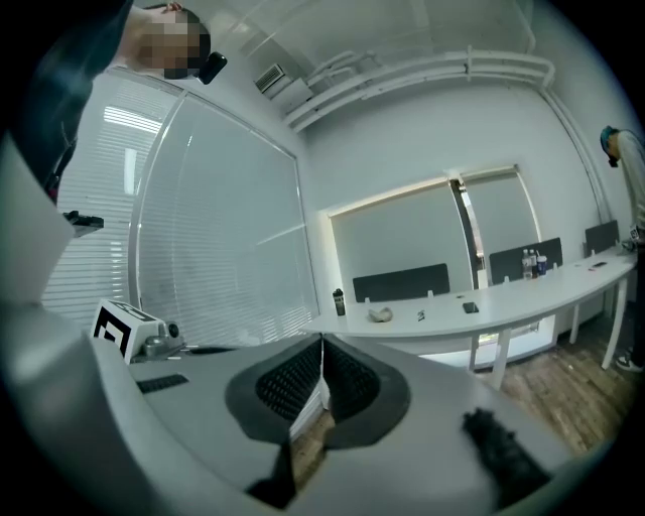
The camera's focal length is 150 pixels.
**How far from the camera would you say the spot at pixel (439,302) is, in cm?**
87.7 centimeters

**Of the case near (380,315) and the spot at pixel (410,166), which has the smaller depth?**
the case near (380,315)

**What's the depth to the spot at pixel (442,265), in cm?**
99.7 centimeters

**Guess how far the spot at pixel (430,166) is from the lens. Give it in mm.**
1067 millimeters

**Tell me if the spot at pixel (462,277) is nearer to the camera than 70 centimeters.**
no

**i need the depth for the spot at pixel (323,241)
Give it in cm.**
155.3 centimeters

